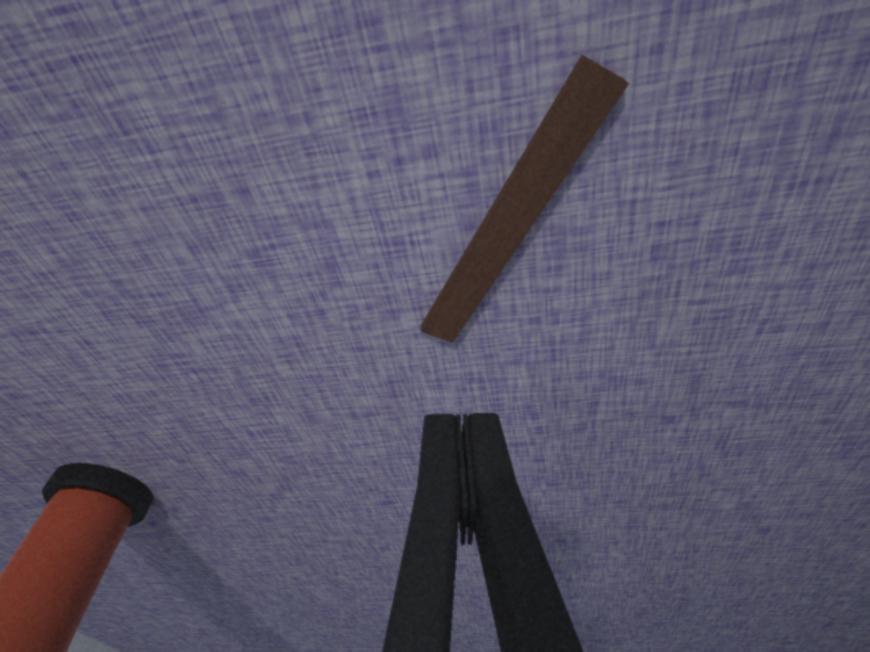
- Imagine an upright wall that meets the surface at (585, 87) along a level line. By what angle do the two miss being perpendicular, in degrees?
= 0
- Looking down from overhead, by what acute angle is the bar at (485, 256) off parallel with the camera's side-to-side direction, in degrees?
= 65
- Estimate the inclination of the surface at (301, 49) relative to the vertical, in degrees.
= 90
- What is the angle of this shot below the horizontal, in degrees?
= 48
